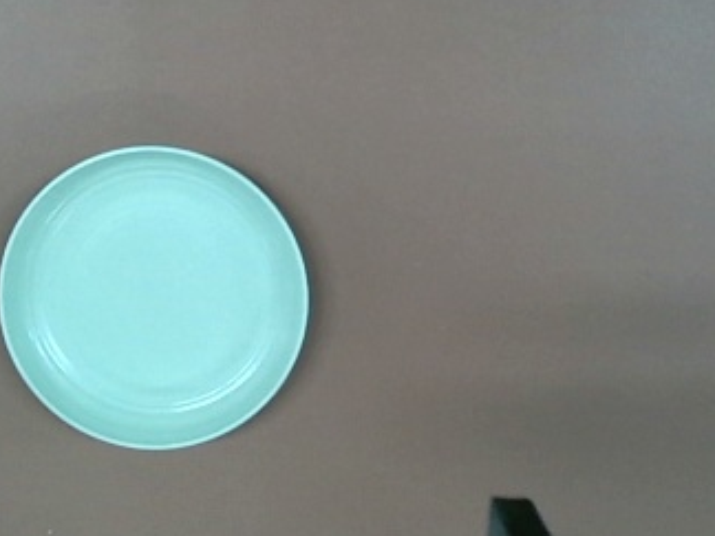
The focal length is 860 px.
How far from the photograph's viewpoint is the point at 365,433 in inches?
23.50

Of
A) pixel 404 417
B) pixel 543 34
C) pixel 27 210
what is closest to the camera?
pixel 27 210

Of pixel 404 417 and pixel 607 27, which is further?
pixel 404 417

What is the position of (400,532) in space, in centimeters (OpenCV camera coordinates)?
(2.9, 18.3, 61.1)

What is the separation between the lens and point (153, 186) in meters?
0.548

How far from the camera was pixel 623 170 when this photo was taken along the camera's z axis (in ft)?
1.895

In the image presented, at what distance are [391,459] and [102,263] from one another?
23.8 centimetres

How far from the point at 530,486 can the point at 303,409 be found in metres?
0.167

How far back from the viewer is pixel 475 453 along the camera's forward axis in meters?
0.605

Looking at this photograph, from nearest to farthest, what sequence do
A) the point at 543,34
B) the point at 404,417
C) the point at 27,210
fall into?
the point at 27,210 < the point at 543,34 < the point at 404,417

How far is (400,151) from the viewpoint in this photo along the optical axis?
56.4 centimetres

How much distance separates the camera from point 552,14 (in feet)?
1.822

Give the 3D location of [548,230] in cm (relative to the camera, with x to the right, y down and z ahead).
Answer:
(12.7, -2.6, 58.1)

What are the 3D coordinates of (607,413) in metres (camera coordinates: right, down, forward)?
(0.171, 0.099, 0.607)

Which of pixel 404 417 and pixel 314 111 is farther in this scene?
pixel 404 417

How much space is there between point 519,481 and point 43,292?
349 mm

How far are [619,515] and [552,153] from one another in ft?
0.847

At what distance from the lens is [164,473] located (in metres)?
0.592

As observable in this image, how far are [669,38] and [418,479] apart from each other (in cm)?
34.1

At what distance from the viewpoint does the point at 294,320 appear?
22.08 inches

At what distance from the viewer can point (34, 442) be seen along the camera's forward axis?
58.2 cm

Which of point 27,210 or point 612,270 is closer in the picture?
point 27,210

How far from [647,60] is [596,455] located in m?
0.271
